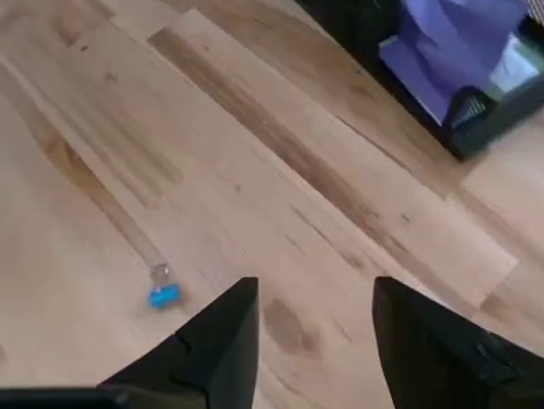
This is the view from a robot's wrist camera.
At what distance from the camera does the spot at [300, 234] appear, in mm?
242 mm
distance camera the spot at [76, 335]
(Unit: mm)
231 mm
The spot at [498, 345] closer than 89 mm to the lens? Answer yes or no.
yes
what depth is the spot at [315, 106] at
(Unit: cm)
28.0 cm
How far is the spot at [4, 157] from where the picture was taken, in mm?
291 mm
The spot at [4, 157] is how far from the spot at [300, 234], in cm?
20.2 cm
